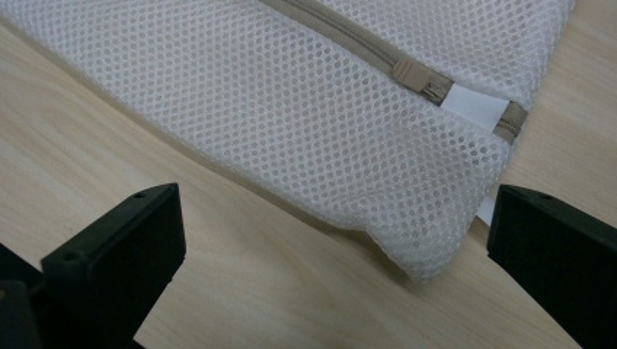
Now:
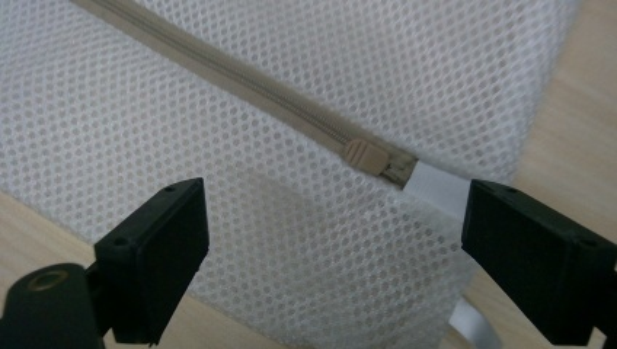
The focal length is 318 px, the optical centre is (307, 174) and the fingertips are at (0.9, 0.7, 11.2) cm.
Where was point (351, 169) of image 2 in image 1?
[397, 86]
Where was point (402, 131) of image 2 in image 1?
[441, 58]
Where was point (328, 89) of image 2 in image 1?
[380, 21]
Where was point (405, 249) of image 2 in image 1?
[440, 151]
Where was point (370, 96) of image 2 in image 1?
[415, 29]
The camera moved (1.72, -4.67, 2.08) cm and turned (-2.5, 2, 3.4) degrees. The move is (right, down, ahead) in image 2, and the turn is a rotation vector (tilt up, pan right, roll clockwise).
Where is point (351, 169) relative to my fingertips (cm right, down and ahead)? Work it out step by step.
Match in image 1: (397, 86)
Lens distortion: small
Without the rotation = (397, 86) rotated by (2.5, -2, -3.4) degrees = (380, 67)
Shift in y = 67 − 169 = -102 px
Pixels from centre = 67 − 174 = -107 px
Depth = (focal length × move down − pixels from centre × move ahead) ÷ shift = (318 × (-4.67) − (-107) × 2.08) ÷ (-102) = (-1485.06 − (-222.56)) ÷ (-102) = -1262.5 ÷ (-102) = 12.4 cm
Right of the camera = (x − centre x) × depth ÷ focal length = (351 − 307) × 12.4 ÷ 318 = 1.7 cm
Down from the camera = (y − centre y) × depth ÷ focal length = (169 − 174) × 12.4 ÷ 318 = -0.2 cm
Offset = (right, down, depth) − fingertips = (1.7, -0.2, 12.4) − (0.9, 0.7, 11.2) = (0.8, -0.9, 1.2) cm
Between the fingers? maybe
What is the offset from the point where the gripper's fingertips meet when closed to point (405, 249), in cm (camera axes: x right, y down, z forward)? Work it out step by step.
Match in image 1: (440, 151)
Lens distortion: small
Without the rotation = (440, 151) rotated by (2.5, -2, -3.4) degrees = (426, 130)
Shift in y = 130 − 249 = -119 px
Pixels from centre = 130 − 174 = -44 px
Depth = (focal length × move down − pixels from centre × move ahead) ÷ shift = (318 × (-4.67) − (-44) × 2.08) ÷ (-119) = (-1485.06 − (-91.52)) ÷ (-119) = -1393.54 ÷ (-119) = 11.7 cm
Right of the camera = (x − centre x) × depth ÷ focal length = (405 − 307) × 11.7 ÷ 318 = 3.6 cm
Down from the camera = (y − centre y) × depth ÷ focal length = (249 − 174) × 11.7 ÷ 318 = 2.8 cm
Offset = (right, down, depth) − fingertips = (3.6, 2.8, 11.7) − (0.9, 0.7, 11.2) = (2.7, 2.1, 0.5) cm
Between the fingers? no
